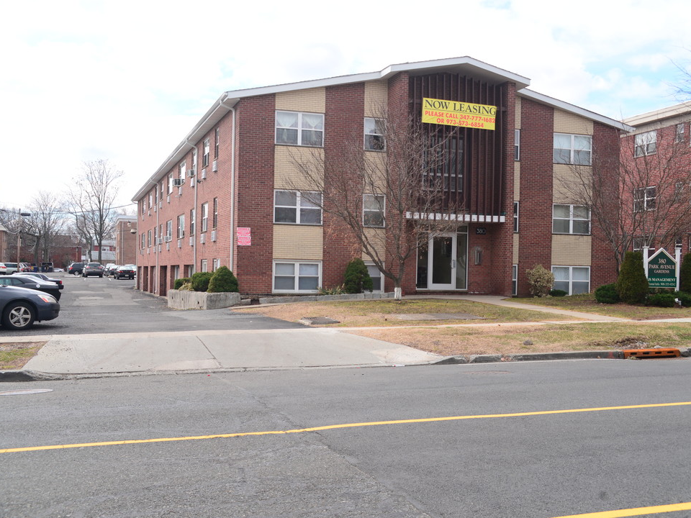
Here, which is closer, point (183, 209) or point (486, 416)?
point (486, 416)

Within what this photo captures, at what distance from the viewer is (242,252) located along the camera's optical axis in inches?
939

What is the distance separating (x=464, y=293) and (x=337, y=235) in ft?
20.2

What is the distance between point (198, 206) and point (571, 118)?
18114 mm

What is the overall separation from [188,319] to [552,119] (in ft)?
59.3

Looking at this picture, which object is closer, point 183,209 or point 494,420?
point 494,420

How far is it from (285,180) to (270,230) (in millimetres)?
2048

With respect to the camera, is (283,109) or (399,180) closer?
(399,180)

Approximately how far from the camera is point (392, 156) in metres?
20.4

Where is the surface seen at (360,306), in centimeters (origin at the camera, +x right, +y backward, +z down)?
(47, -1971, 153)

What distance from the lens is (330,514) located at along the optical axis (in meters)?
4.15

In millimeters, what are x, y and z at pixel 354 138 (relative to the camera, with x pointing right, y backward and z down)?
(351, -23888, -4677)

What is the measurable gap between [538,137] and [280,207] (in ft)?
38.3

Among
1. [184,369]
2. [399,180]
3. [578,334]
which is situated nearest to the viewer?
[184,369]

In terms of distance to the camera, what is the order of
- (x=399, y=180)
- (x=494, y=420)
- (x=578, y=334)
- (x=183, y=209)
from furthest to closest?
(x=183, y=209), (x=399, y=180), (x=578, y=334), (x=494, y=420)

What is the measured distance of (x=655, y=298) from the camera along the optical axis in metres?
20.0

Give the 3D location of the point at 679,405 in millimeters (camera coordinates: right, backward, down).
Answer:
(4110, -7492, 1800)

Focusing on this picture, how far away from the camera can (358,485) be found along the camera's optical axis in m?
4.67

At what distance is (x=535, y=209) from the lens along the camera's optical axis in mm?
26649

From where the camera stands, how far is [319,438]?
19.6 ft

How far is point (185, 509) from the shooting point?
13.8ft

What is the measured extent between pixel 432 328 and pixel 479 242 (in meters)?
12.1

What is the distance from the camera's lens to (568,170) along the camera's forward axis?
27115 mm
